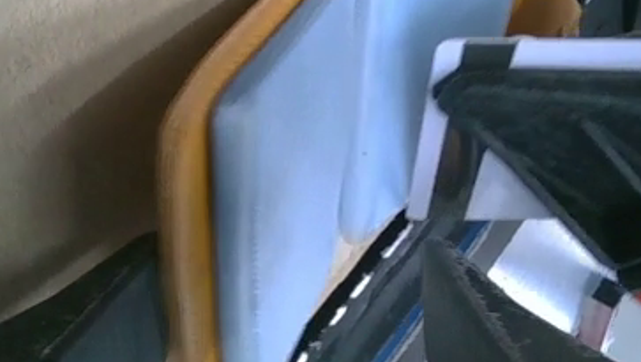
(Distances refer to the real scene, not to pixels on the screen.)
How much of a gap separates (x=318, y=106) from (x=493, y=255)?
0.25m

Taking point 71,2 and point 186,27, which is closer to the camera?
point 71,2

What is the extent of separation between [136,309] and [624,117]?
0.12m

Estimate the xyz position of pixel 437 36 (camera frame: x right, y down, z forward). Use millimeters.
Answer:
(31, -39, 201)

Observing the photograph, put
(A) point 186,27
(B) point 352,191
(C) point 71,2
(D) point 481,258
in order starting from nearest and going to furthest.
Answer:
(C) point 71,2, (A) point 186,27, (B) point 352,191, (D) point 481,258

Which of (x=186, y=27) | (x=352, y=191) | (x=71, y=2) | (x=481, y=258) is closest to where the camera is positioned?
(x=71, y=2)

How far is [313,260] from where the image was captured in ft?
0.61

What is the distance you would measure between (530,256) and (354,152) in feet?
0.96

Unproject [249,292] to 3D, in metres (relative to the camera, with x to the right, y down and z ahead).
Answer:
(-0.014, 0.021, 0.150)

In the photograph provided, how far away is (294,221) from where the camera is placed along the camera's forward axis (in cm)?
16.4

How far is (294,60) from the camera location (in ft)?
0.47

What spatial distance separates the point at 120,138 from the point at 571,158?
0.385 feet

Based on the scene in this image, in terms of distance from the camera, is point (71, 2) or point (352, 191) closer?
point (71, 2)

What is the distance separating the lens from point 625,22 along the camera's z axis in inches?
15.72

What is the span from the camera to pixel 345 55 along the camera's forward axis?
17.2 centimetres

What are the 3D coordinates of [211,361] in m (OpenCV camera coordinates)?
(-0.022, 0.036, 0.158)

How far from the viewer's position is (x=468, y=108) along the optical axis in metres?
0.19

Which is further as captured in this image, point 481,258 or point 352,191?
point 481,258

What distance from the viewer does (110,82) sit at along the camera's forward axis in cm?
13.6

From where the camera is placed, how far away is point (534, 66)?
18.4 centimetres

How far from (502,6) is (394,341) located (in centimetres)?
15.3

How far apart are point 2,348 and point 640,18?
0.39 m

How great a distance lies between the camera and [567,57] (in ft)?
0.60
